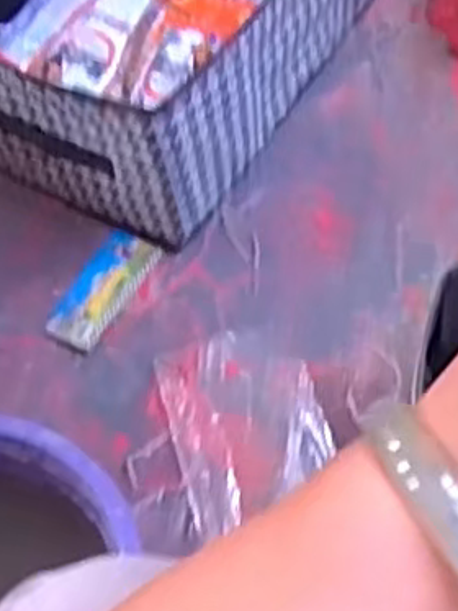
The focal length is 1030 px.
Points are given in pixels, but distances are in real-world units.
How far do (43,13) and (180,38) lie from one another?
0.163m

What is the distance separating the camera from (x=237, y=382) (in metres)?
0.909

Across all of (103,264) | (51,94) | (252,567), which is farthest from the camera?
(103,264)

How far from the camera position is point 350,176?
3.307ft

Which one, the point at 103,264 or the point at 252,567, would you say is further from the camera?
the point at 103,264

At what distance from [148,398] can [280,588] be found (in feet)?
2.165

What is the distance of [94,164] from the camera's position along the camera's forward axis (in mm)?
946

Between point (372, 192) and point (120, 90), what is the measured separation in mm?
261

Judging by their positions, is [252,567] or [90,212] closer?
[252,567]

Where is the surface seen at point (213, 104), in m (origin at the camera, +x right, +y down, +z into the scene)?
(-0.012, -0.168, 0.877)

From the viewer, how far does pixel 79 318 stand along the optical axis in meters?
0.959

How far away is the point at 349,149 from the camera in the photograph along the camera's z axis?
102.4 cm

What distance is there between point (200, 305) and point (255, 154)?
161 mm

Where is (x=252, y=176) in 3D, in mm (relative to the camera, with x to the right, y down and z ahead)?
(24, -125, 1008)

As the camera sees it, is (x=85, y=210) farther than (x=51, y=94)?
Yes

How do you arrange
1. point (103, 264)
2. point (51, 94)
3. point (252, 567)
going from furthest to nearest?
point (103, 264) → point (51, 94) → point (252, 567)

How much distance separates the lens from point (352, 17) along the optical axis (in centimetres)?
107.5

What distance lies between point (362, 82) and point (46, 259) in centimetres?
37.1

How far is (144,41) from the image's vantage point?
40.73 inches

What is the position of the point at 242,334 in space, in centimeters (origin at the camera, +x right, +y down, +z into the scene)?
(1.3, 2.7, 93.0)

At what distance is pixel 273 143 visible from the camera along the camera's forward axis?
3.370ft

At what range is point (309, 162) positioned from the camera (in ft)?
3.347

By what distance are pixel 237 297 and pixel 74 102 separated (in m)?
0.223
